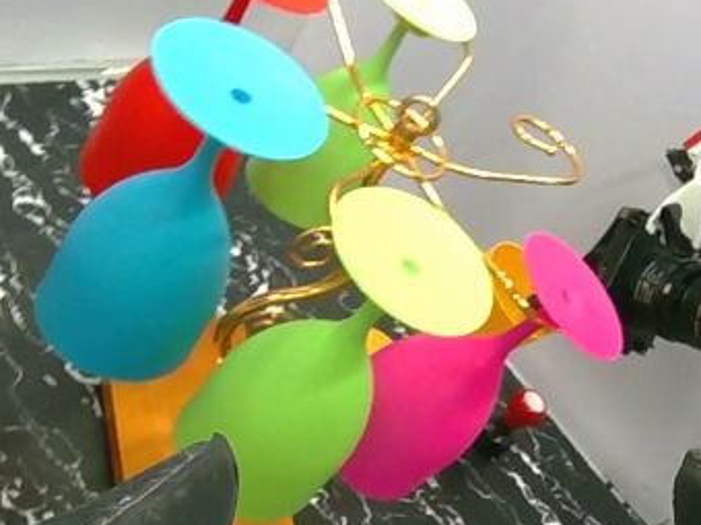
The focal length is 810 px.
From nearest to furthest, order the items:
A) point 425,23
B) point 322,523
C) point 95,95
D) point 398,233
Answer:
point 398,233
point 425,23
point 322,523
point 95,95

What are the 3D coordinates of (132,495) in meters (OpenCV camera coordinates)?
(-0.030, 0.032, 0.113)

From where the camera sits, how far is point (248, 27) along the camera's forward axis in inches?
39.55

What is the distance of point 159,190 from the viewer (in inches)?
14.80

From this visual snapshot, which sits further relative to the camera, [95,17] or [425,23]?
[95,17]

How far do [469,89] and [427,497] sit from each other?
452mm

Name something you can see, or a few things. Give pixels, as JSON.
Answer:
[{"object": "rack", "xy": [413, 136]}]

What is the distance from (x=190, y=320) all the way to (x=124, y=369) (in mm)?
42

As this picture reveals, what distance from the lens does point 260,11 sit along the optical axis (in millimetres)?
996

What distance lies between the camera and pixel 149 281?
0.377 meters

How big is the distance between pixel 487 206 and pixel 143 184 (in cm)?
59.2

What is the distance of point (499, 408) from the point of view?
32.49 inches

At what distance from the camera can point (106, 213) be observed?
1.258 feet

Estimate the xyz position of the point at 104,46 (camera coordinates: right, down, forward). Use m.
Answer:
(-0.243, -0.213, 0.875)

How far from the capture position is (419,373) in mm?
432

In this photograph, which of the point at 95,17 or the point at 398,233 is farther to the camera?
the point at 95,17

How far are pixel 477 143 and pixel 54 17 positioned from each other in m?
0.433

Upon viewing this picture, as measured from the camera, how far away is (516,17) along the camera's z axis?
2.800 feet
